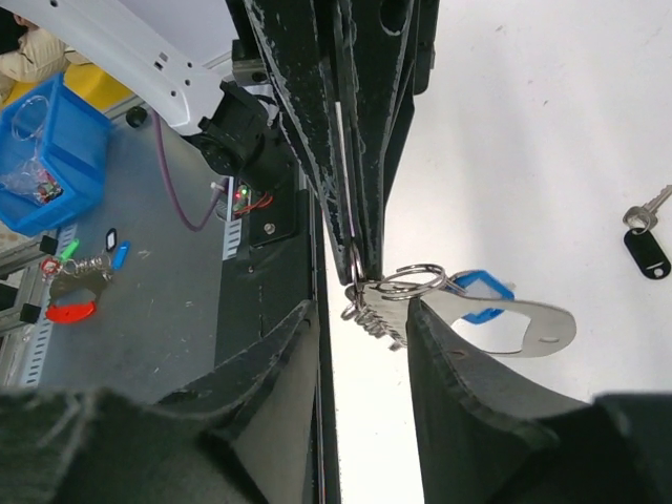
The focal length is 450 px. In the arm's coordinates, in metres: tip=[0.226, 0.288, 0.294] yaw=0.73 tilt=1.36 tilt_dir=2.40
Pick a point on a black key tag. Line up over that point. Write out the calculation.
Black key tag: pixel (645, 249)
Going straight down, the gripper lands at: (370, 316)
Gap right in the picture ≈ 0.129 m
Gap up in the picture ≈ 0.119 m
Picture right, in the arm's axes = (cos(yaw), sin(yaw)) = (cos(0.73), sin(0.73)) = (0.745, 0.667)
Picture up, in the arm's axes = (-sin(yaw), cos(yaw)) = (-0.667, 0.745)
Move = gap right × picture right + gap up × picture up = 0.129 × (0.745, 0.667) + 0.119 × (-0.667, 0.745) = (0.017, 0.175) m
Goal = tip + move = (0.226, 0.288) + (0.017, 0.175) = (0.243, 0.463) m
Distance to move = √(0.017² + 0.175²) = 0.176 m
Already lined up (within 0.02 m)? 0.176 ≥ 0.02, so no
